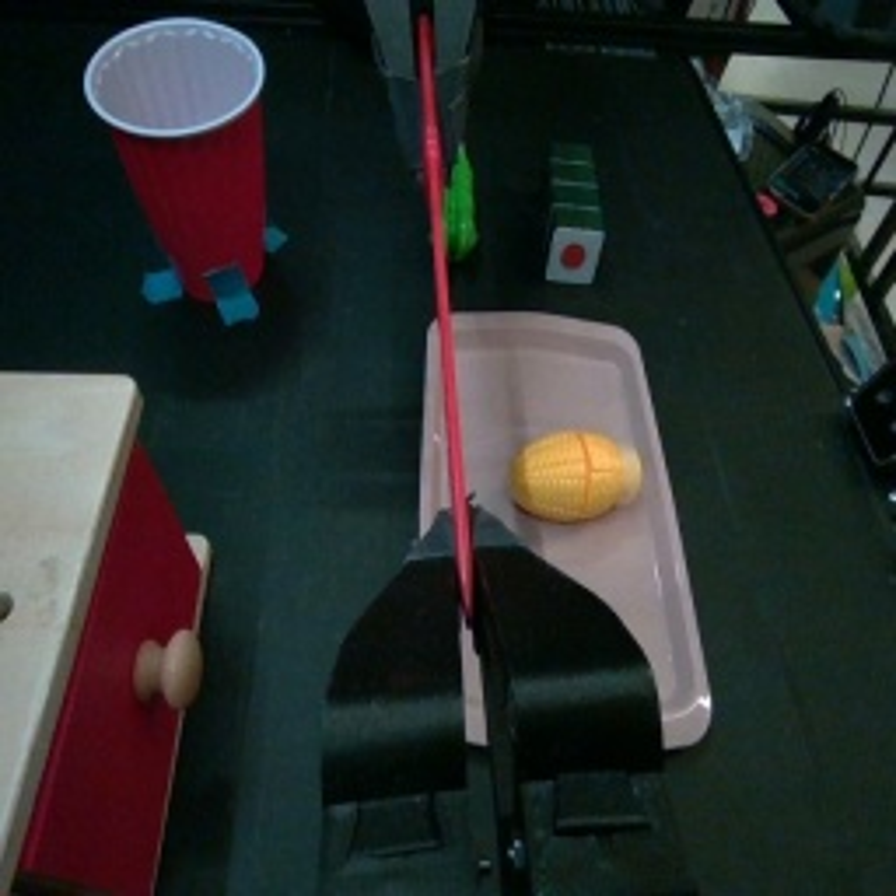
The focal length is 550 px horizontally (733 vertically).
### If we moved the flat salmon-pink plastic board at x=666, y=561 instead of the camera, which way sideways would it need to go to be horizontally centred in the photo?
left

### Where the small yellow oblong corn at x=579, y=470 currently is, that's where the flat salmon-pink plastic board at x=666, y=561 should go; what's the move in the camera's left/right, up/down and forward/back directions? I need it in inches.
left by 2.1 in, up by 1.6 in and back by 0.5 in

